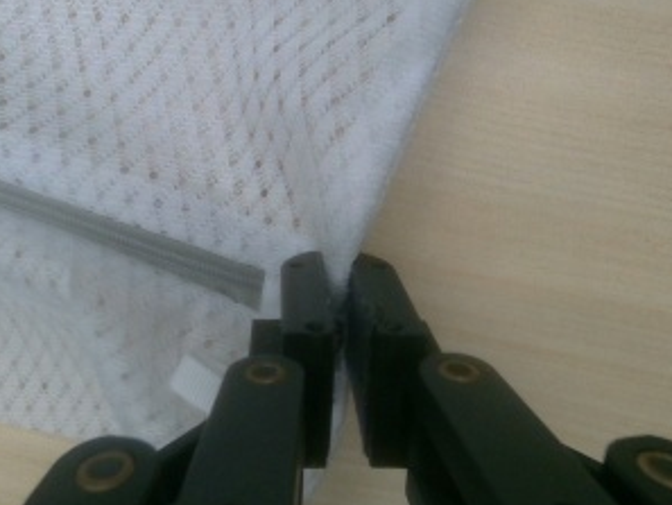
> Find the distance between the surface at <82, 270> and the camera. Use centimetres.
13.7 centimetres.
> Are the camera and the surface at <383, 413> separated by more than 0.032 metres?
Yes.
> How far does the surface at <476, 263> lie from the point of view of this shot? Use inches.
5.9 inches.
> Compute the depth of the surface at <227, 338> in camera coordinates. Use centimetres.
13.8 centimetres.
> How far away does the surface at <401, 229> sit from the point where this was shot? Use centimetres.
14.9 centimetres.
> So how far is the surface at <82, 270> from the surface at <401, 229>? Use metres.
0.095 metres.
